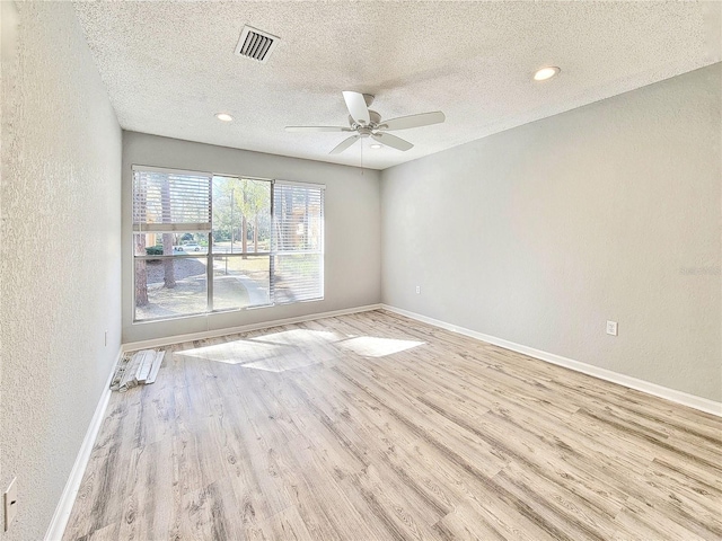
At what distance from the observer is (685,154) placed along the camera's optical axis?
238cm

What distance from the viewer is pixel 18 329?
107 centimetres

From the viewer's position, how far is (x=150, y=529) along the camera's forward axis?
54.9 inches

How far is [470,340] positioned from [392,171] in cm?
313

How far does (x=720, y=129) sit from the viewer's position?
2.22 meters

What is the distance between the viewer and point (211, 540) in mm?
1343

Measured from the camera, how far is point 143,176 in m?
3.70

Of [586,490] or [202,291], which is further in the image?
[202,291]

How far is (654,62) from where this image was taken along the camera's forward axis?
7.23 feet

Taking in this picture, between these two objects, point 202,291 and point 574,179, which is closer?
point 574,179

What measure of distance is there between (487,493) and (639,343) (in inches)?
83.0

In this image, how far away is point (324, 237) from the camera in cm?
510

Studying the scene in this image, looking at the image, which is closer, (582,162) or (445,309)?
(582,162)

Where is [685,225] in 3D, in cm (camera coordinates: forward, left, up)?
(240, -253, 35)

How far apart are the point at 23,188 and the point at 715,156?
400 centimetres

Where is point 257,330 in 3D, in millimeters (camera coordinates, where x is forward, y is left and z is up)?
(4449, 1492, -873)

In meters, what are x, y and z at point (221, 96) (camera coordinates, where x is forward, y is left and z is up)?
(2.71, 1.23, 1.54)

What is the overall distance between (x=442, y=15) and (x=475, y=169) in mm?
2493

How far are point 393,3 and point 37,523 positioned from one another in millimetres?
2842

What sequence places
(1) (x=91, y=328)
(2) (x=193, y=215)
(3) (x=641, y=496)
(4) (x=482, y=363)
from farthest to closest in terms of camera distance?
(2) (x=193, y=215), (4) (x=482, y=363), (1) (x=91, y=328), (3) (x=641, y=496)

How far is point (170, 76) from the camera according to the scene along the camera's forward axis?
2.38 metres

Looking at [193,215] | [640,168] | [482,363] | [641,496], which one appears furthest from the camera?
[193,215]

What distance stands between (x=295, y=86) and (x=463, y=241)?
283cm
